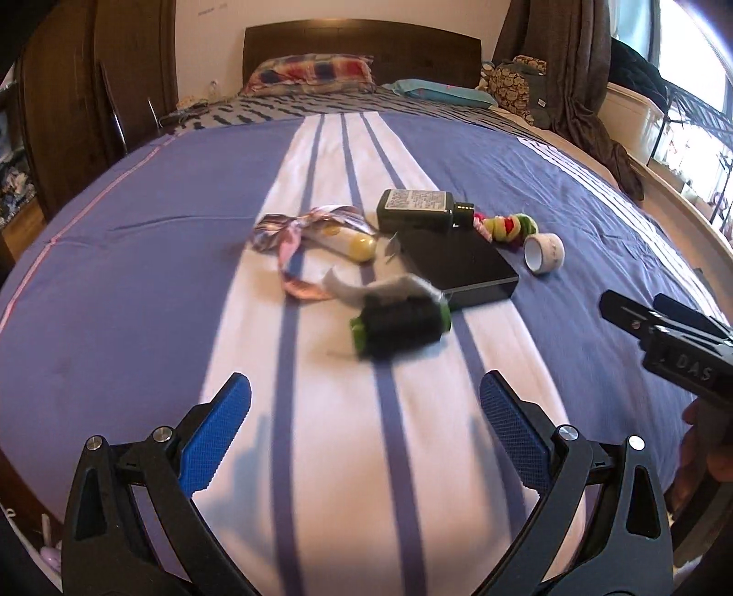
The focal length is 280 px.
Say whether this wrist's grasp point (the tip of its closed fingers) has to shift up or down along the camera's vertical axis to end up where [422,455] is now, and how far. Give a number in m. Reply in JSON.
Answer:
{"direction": "down", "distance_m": 0.038}

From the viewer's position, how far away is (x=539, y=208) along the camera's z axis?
30.4 centimetres

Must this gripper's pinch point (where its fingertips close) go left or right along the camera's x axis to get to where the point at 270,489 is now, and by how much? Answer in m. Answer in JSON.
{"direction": "left", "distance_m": 0.043}

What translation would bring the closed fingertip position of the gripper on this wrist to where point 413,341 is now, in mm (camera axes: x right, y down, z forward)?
(24, -11, 15)

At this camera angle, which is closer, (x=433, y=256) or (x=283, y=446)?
(x=283, y=446)

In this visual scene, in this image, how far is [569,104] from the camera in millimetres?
846

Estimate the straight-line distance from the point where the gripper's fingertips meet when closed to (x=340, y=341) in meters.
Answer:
0.03

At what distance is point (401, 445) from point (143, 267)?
25.1cm

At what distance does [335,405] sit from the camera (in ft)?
0.43

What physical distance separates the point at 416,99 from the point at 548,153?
0.72m

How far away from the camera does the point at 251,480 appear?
0.10 metres

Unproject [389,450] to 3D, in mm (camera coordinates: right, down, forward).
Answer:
(10, 70, 115)

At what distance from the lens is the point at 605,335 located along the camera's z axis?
0.525ft

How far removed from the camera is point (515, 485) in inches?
3.87

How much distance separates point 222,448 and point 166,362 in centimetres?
9.4

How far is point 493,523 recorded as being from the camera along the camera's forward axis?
0.286 ft

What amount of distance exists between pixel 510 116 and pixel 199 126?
1411 millimetres

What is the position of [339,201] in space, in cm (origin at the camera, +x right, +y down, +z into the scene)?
(-2.9, -9.6, 27.6)

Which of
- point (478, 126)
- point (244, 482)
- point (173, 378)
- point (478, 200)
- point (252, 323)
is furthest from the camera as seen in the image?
point (478, 126)

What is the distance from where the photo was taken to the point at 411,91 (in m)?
1.08

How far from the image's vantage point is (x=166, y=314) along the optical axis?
16.2 cm

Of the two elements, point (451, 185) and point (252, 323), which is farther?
point (451, 185)

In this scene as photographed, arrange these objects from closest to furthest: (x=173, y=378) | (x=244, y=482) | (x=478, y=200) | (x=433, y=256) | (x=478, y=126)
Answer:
1. (x=244, y=482)
2. (x=173, y=378)
3. (x=433, y=256)
4. (x=478, y=200)
5. (x=478, y=126)

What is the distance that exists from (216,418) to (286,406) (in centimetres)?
5.3

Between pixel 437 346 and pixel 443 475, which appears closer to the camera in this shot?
pixel 443 475

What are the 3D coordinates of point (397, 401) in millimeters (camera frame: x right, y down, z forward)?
(15, 52, 133)

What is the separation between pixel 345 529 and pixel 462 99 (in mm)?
1568
